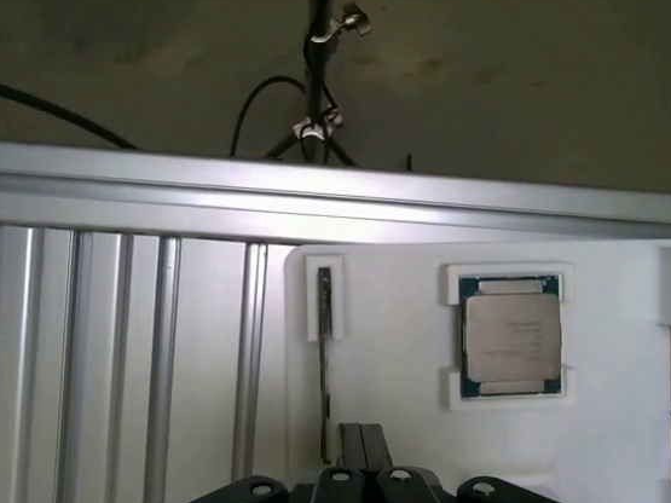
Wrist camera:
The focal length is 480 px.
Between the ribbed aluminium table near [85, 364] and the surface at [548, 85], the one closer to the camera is the ribbed aluminium table near [85, 364].
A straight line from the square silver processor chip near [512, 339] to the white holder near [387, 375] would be 5.7 cm long.
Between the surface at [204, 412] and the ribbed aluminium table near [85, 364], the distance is 5.9 cm.
